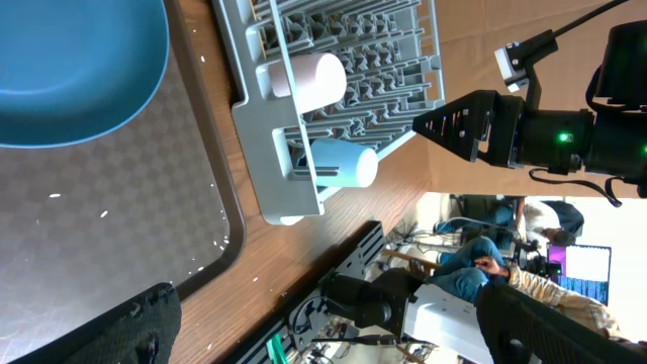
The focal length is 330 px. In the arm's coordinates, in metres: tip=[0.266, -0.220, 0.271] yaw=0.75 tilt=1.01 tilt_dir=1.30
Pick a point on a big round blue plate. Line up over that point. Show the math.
Big round blue plate: at (84, 47)
Spot straight below the gripper: (45, 222)
Offset right in the image ~ 0.023 m
Offset up in the image ~ 0.148 m
Image right, in the arm's axes = (cos(yaw), sin(yaw)) = (cos(0.75), sin(0.75)) = (0.732, 0.682)
Image up, in the arm's axes = (-sin(yaw), cos(yaw)) = (-0.682, 0.732)
Move = offset right * image right + offset up * image up = 0.023 * (0.732, 0.682) + 0.148 * (-0.682, 0.732) = (-0.084, 0.124) m
Goal = tip + move = (0.266, -0.220) + (-0.084, 0.124) = (0.182, -0.096) m
Length of the move = sqrt((-0.084)**2 + 0.124**2) = 0.150 m
Already lined up (within 0.02 m)? 0.150 >= 0.02, so no
